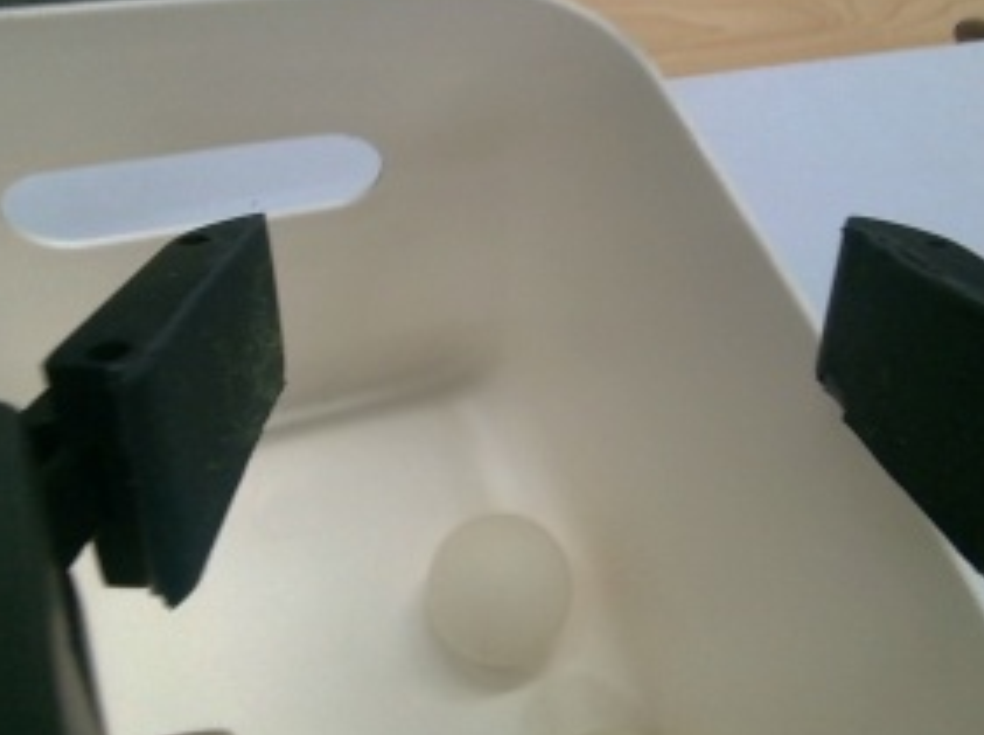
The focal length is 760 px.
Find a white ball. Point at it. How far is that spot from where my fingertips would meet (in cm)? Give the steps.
Where the fingertips would meet: pixel (537, 296), depth ≈ 10.8 cm
White ball: pixel (502, 575), depth ≈ 23.6 cm
Forward = object depth − fingertip depth = 23.6 − 10.8 = 12.8 cm
Right of the fingertips ≈ -0.5 cm
Down from the fingertips ≈ 8.1 cm
Total distance = √(forward² + right² + down²) = √(12.8² + (-0.5)² + 8.1²) = 15.2 cm
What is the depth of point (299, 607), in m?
0.229
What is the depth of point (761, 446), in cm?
14.3
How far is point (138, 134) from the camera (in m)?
0.161
